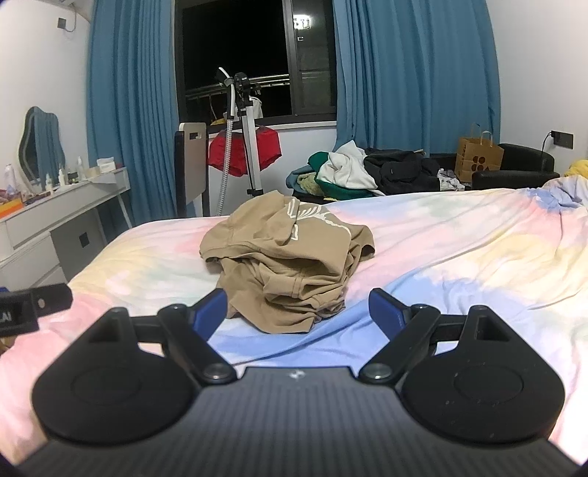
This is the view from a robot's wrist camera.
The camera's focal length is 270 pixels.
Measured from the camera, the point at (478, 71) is 56 in away.
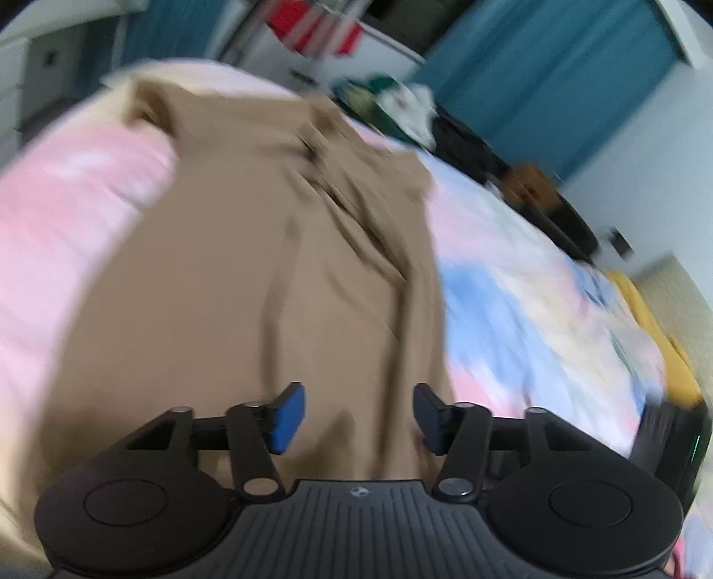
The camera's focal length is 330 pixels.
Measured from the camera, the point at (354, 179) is 16 in away.
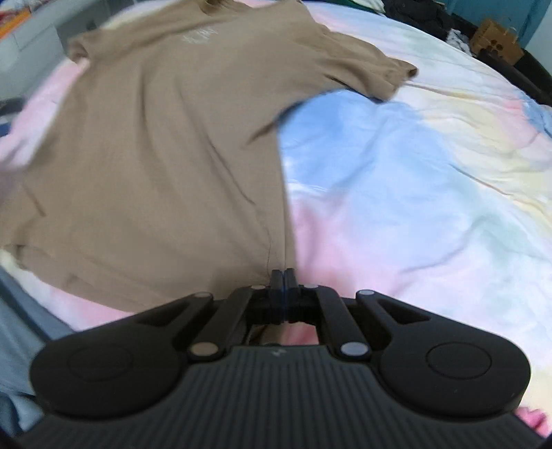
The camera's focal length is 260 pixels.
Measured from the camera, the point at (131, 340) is 2 in away.
